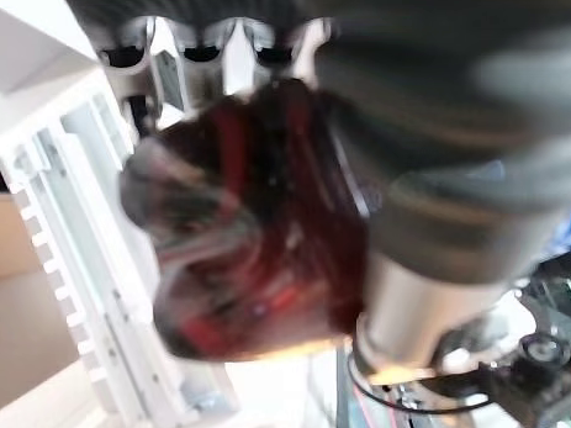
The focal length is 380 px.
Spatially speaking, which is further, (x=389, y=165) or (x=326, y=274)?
(x=326, y=274)

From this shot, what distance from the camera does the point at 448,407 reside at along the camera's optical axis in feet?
0.70

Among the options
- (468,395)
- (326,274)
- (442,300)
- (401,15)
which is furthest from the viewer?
(468,395)

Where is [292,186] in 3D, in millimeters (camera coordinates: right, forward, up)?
(2, 95, 6)

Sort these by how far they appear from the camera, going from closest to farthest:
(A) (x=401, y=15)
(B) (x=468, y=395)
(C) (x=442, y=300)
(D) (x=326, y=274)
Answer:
1. (A) (x=401, y=15)
2. (C) (x=442, y=300)
3. (D) (x=326, y=274)
4. (B) (x=468, y=395)

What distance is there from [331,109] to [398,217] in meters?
0.02

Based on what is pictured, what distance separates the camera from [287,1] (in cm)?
7.4

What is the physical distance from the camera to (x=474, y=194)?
0.06 metres

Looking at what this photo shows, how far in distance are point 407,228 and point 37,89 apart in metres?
0.23

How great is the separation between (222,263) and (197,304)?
0.043 ft

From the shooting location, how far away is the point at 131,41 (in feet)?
0.36

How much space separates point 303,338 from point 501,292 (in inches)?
1.88

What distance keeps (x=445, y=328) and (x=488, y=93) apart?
1.97 inches

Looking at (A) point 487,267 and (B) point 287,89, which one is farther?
(B) point 287,89

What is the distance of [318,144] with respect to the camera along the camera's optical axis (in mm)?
94

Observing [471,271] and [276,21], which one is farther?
[276,21]

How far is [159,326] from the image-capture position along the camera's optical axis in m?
0.10

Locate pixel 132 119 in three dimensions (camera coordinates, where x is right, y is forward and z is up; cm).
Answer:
(-5.6, 14.2, 3.5)

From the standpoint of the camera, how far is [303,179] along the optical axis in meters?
0.10

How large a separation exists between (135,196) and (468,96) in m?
0.08

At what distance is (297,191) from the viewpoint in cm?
9.5

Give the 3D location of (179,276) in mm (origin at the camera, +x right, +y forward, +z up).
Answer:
(-29, 102, -17)

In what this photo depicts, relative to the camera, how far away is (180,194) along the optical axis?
0.323 feet
